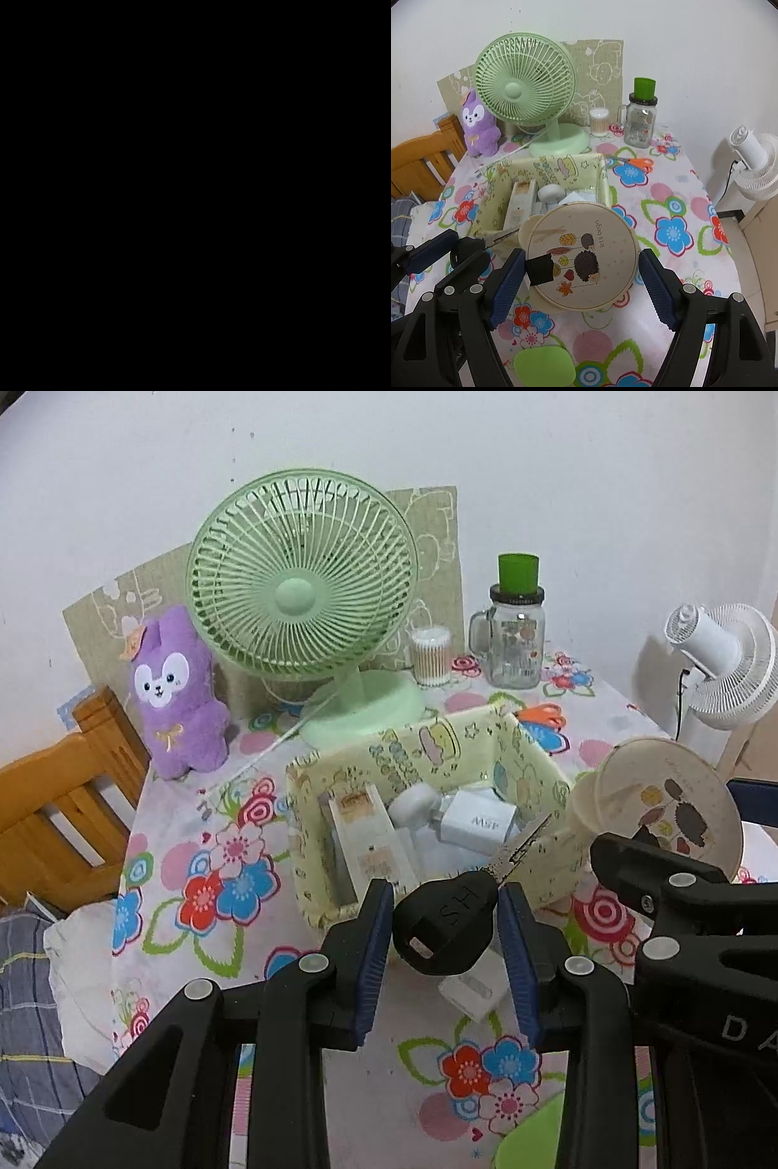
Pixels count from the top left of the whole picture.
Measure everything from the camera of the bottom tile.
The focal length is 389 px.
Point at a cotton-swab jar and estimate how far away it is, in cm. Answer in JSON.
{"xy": [432, 656], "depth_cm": 51.8}
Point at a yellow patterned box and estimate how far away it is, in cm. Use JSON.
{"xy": [336, 779], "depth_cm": 32.3}
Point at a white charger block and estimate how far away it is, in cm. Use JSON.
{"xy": [478, 823], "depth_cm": 32.3}
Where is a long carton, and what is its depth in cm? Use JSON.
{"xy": [368, 841], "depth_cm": 28.9}
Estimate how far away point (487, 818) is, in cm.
32.7
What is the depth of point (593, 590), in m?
0.62
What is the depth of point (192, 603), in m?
0.27
